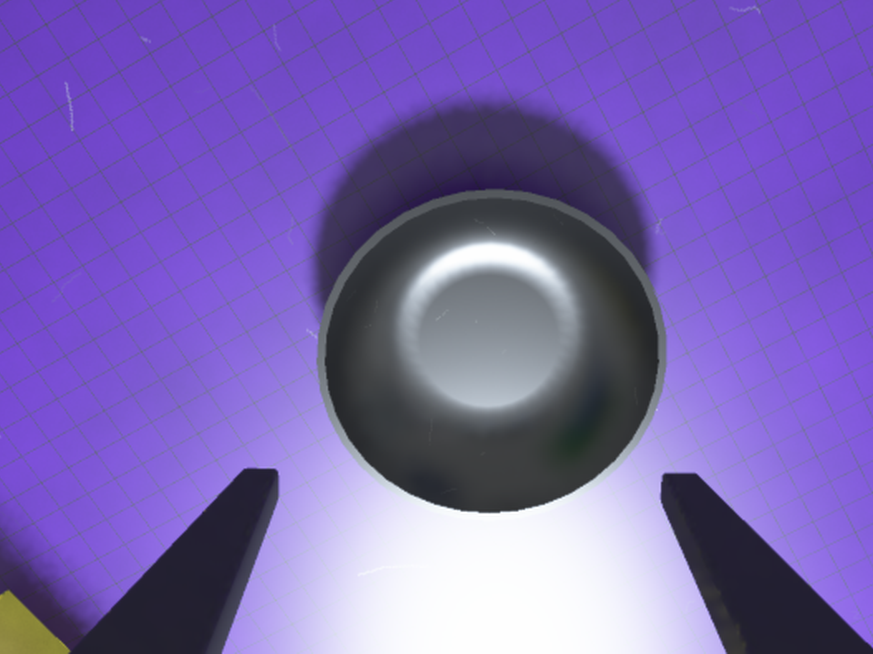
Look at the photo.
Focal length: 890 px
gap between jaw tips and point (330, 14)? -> About 0.212 m.
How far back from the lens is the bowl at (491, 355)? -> It's 0.353 m away.
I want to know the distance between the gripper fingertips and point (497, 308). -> About 0.185 m straight-line.
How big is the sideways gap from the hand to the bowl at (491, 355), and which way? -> Maybe 0.012 m to the right.
